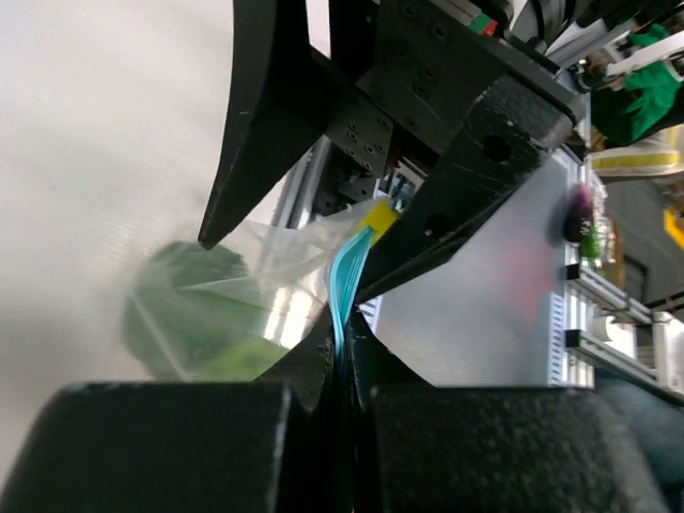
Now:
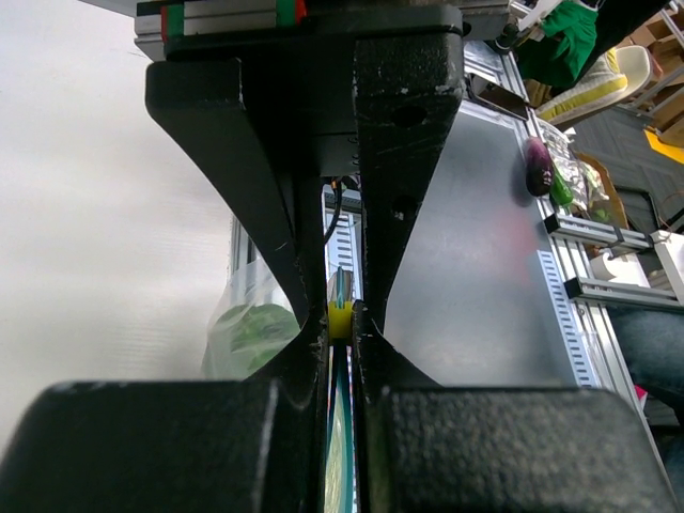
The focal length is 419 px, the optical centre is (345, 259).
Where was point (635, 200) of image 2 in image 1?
[634, 272]
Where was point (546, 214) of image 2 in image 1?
[570, 261]
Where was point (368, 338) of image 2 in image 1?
on the gripper
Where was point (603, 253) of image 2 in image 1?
[607, 315]
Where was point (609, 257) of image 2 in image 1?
[612, 320]
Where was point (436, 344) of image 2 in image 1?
[436, 348]
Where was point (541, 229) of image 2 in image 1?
[561, 273]
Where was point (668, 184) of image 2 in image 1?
[668, 268]
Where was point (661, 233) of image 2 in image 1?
[663, 315]
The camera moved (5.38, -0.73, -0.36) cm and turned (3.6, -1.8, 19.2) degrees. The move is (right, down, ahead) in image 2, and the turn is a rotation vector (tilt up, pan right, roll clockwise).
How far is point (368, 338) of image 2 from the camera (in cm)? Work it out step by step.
Match in image 1: it moves with the camera, so can't triangulate
Estimated depth: about 10.8 cm
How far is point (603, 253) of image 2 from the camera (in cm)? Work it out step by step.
Match in image 1: (607, 315)
Lens distortion: small
Without the rotation = (607, 315) rotated by (-3.6, 1.8, -19.2) degrees = (635, 249)
Disparity in x = 635 - 603 = 32 px
Pixels from centre = 635 - 345 = 290 px
Depth = (focal length * move right - pixels from centre * move ahead) / disparity = (419 * 5.38 - 290 * (-0.36)) / 32 = (2254.22 - (-104.4)) / 32 = 2358.62 / 32 = 73.7 cm
